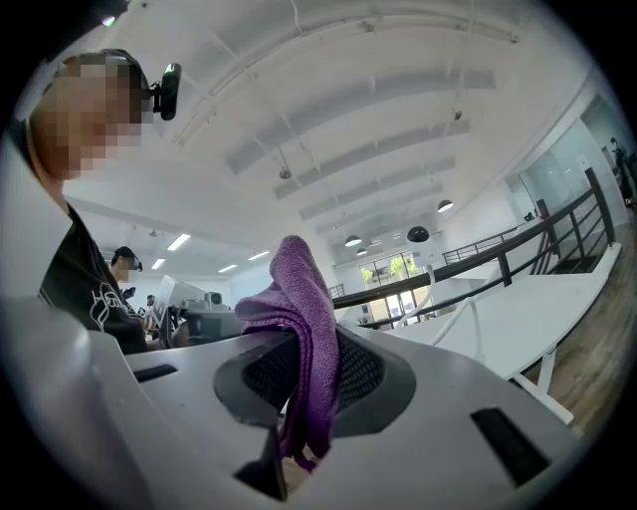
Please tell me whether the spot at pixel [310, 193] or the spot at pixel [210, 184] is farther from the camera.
The spot at pixel [310, 193].
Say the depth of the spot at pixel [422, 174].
Roughly 13.7 feet.
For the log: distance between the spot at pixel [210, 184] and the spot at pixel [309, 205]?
Roughly 10.7 feet.
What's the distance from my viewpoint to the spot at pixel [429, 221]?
Roughly 21.1 feet.
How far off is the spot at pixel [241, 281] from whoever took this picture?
Roughly 23.0 feet.
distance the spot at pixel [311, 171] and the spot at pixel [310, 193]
Roughly 2.7 feet.
